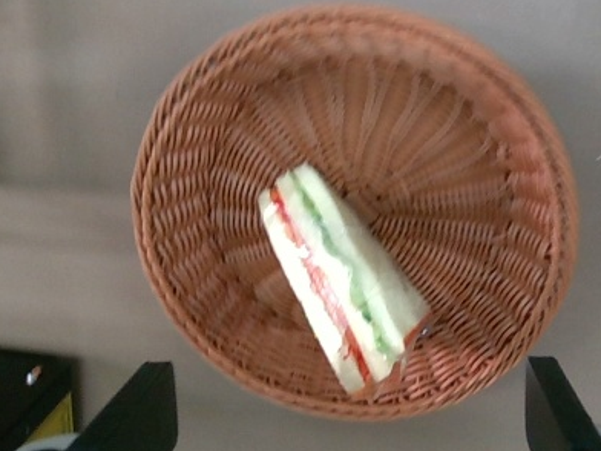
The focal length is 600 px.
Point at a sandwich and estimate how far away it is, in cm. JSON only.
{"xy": [339, 289], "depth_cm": 36.5}
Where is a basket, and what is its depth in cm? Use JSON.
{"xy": [201, 141], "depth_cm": 42.0}
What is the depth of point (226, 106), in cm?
41.4
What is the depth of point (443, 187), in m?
0.43
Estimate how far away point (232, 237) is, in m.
0.45
